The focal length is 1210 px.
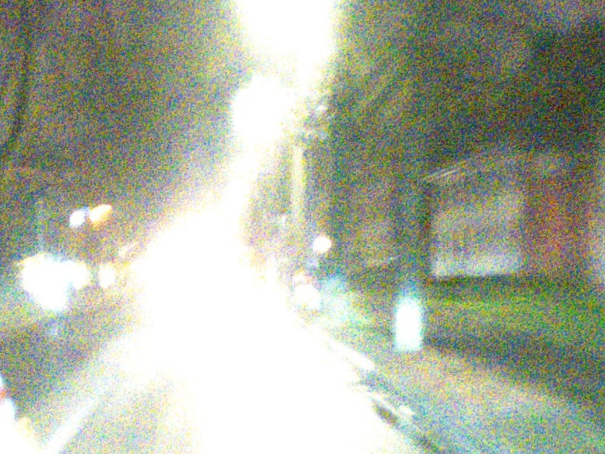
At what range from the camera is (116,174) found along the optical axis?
6924cm

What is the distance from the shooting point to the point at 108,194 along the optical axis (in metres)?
69.5

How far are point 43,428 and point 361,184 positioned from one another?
1989cm

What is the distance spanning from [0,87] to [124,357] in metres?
14.2

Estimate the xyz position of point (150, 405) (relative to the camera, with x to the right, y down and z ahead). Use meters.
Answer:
(-1.53, 1.72, 12.17)

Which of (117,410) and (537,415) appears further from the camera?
(117,410)

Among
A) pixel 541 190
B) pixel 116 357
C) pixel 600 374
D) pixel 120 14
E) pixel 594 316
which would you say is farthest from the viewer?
pixel 541 190

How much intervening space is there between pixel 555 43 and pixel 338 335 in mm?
9607

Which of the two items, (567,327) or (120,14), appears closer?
(567,327)

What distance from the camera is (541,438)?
9.75 m

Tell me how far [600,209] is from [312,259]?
18.3 m

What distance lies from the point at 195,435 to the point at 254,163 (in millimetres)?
55842

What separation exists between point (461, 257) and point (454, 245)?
236cm

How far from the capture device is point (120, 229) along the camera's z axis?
69.4m

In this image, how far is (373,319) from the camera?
26356 millimetres

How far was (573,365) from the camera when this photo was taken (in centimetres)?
1558

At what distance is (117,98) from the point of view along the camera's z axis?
69.4 m

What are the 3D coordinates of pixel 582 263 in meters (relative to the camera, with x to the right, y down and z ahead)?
(11.77, 1.49, 51.69)

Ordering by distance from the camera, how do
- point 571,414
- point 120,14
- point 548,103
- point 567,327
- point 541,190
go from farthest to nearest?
point 541,190 > point 120,14 > point 548,103 > point 567,327 > point 571,414

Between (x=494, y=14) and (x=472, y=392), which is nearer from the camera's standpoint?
(x=472, y=392)

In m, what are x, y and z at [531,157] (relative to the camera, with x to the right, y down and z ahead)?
(11.37, -3.25, 60.93)

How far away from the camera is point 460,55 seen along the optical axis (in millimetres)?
18450

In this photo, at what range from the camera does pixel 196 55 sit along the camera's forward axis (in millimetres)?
42128
